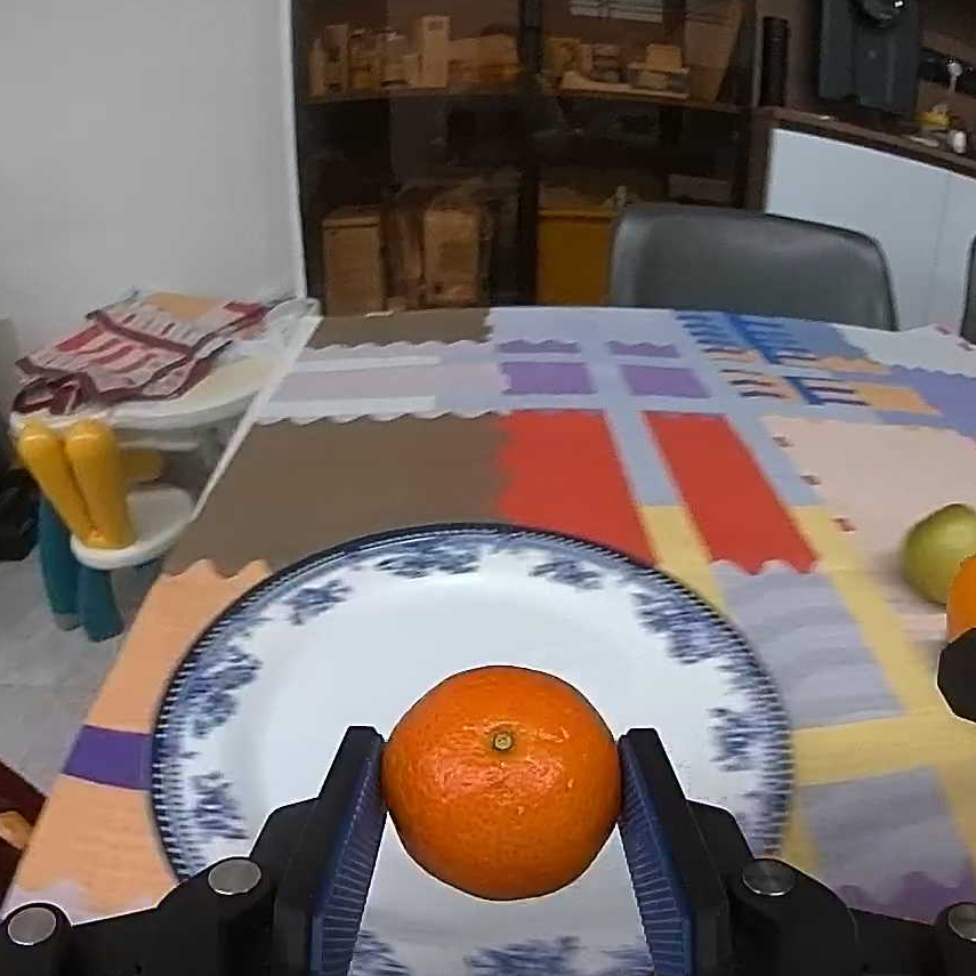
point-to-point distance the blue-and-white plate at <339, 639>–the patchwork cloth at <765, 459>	28.7 centimeters
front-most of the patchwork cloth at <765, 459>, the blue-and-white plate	The blue-and-white plate
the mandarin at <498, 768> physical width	3.8 centimeters
